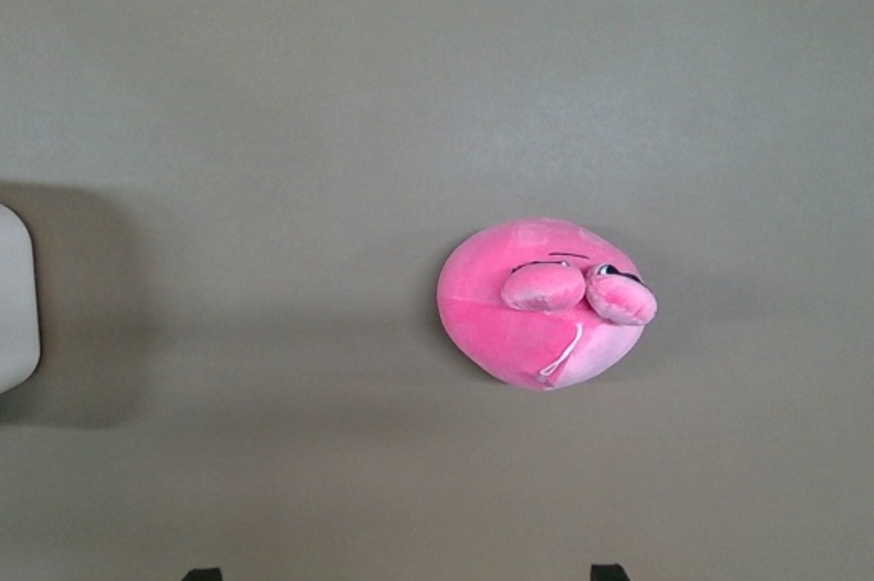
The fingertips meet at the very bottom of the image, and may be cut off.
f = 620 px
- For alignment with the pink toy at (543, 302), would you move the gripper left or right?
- Right.
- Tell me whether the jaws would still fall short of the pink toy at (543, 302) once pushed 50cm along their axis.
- No.
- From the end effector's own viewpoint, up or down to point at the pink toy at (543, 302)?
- Up.
